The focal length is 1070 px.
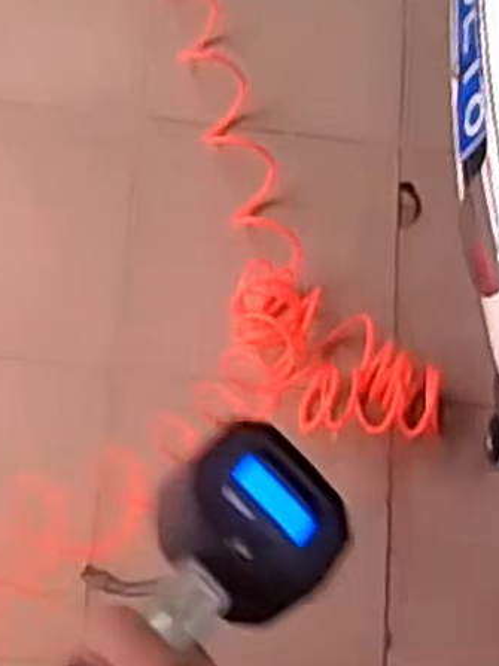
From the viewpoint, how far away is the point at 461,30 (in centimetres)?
121.5

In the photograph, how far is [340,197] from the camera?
1.636 metres

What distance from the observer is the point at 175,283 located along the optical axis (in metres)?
1.488

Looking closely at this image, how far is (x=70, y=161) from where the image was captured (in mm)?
1546

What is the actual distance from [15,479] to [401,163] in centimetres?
73.2

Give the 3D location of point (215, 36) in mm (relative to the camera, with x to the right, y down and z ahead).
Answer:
(-52, -445, 1618)

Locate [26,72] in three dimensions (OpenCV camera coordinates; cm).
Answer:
(-32.9, -38.3, 157.4)

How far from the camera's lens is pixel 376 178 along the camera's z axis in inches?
64.15

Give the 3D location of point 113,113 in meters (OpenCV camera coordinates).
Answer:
(-0.199, -0.321, 1.575)

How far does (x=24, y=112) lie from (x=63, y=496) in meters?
0.562

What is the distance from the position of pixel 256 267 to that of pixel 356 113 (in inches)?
13.87

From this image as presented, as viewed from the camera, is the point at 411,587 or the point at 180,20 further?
the point at 180,20

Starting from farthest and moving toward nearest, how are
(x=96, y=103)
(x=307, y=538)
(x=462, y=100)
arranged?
(x=96, y=103) > (x=462, y=100) > (x=307, y=538)

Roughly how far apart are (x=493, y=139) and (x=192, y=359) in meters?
0.576

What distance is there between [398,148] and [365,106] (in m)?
0.096

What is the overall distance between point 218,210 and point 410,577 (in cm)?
57.3

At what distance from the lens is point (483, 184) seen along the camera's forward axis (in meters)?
1.074

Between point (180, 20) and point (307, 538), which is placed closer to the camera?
point (307, 538)

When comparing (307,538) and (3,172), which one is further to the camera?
(3,172)

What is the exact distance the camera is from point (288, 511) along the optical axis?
542mm

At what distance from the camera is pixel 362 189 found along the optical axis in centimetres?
162.8

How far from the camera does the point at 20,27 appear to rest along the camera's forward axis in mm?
1602

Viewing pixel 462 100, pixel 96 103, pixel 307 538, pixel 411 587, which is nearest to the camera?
pixel 307 538
